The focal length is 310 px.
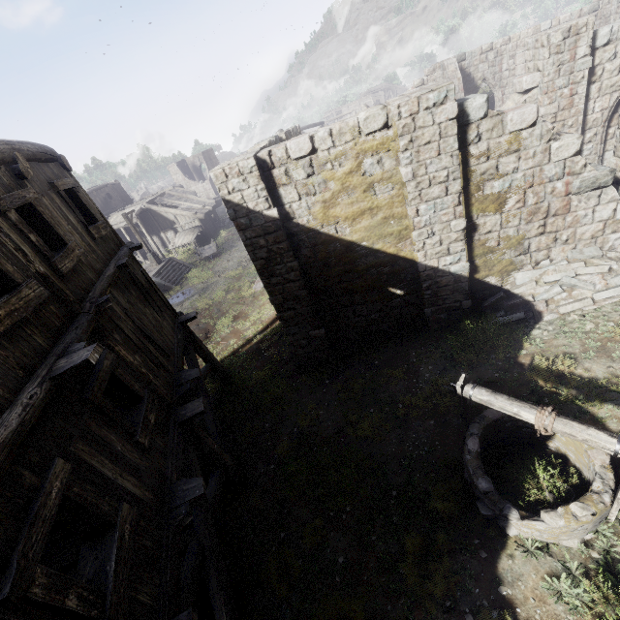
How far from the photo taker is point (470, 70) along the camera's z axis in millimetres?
21453

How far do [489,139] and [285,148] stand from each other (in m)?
4.89

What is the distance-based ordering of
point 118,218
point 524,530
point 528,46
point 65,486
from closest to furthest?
point 65,486 < point 524,530 < point 528,46 < point 118,218

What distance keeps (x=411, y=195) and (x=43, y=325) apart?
7940mm

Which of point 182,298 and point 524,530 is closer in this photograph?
point 524,530

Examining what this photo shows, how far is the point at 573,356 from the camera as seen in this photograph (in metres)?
7.06

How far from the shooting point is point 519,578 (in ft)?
14.9

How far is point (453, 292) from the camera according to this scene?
935 centimetres

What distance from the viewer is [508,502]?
516 cm

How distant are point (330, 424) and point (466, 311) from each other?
547 centimetres

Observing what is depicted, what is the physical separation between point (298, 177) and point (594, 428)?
7645mm

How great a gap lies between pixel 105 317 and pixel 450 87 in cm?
858

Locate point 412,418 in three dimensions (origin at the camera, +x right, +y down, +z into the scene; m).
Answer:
(2.67, 2.82, 8.10)

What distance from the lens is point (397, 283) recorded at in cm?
966

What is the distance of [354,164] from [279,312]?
505cm

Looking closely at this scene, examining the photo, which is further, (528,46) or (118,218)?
(118,218)

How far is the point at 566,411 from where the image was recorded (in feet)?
20.3

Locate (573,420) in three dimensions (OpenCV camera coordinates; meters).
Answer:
(3.55, 1.50, 4.18)

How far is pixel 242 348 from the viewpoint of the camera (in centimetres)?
1566

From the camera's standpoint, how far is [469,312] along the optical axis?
9711mm

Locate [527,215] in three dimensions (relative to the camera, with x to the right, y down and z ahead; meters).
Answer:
(5.78, -2.51, 8.24)

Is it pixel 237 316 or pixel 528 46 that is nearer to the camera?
pixel 528 46

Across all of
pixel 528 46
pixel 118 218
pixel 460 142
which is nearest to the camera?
pixel 460 142
